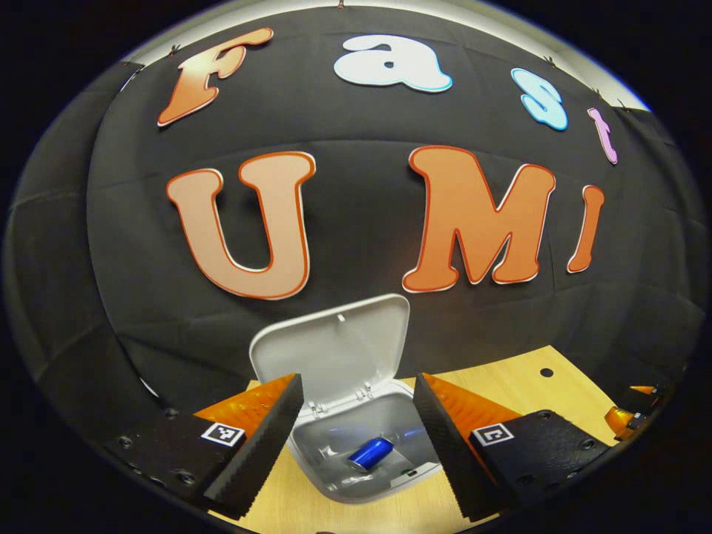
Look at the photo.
Looking at this photo, what's the depth of point 260,424?
Options: 13.7cm | 7.6cm | 4.2cm | 2.3cm
7.6cm
What is the distance between the camera and point 337,357?
Options: 27.5cm | 48.6cm | 8.8cm | 15.5cm
27.5cm
Based on this photo, what's the distance between point 337,357 and point 176,288?
Options: 66.8cm | 43.2cm
43.2cm
